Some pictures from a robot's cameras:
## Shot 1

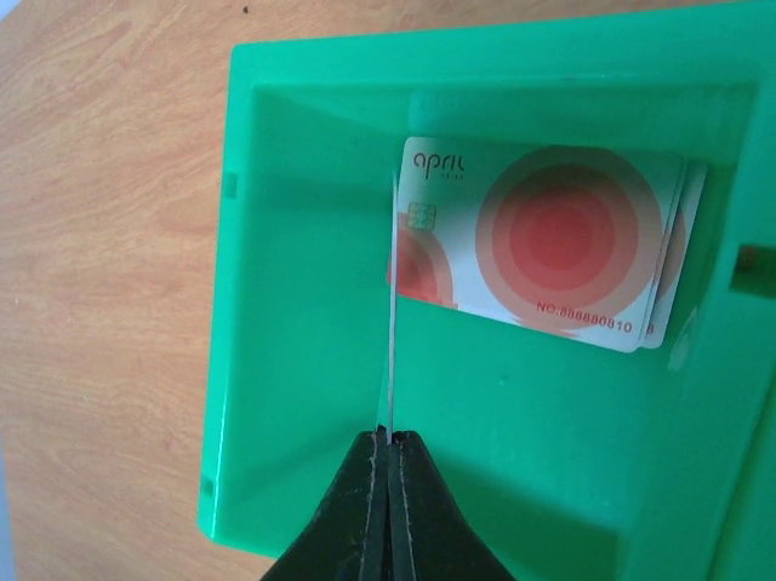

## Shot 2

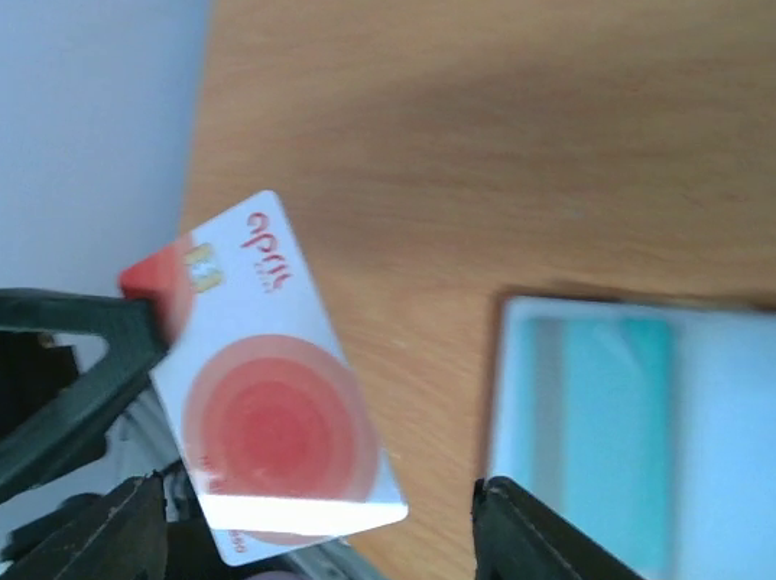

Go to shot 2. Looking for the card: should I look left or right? left
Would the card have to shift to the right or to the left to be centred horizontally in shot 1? left
